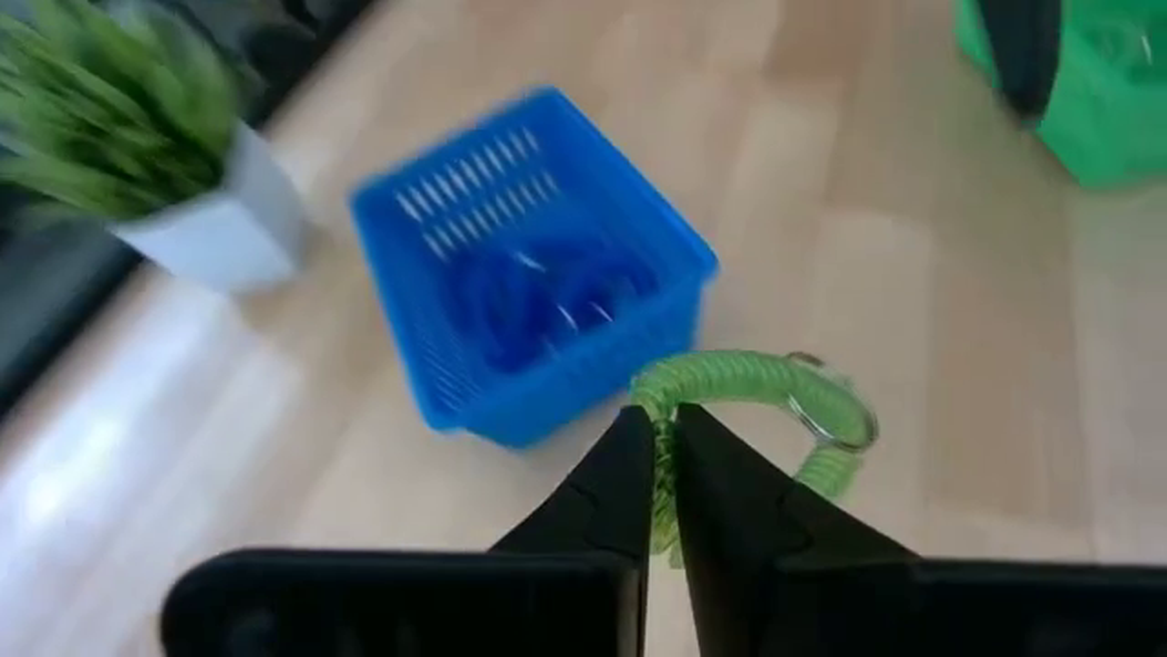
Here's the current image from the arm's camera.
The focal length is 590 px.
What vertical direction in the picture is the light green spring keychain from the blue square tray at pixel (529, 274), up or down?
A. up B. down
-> B
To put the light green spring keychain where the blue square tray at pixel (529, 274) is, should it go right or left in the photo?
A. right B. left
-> B
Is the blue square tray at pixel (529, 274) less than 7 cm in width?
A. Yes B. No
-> B
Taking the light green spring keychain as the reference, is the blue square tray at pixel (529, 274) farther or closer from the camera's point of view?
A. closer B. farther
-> B
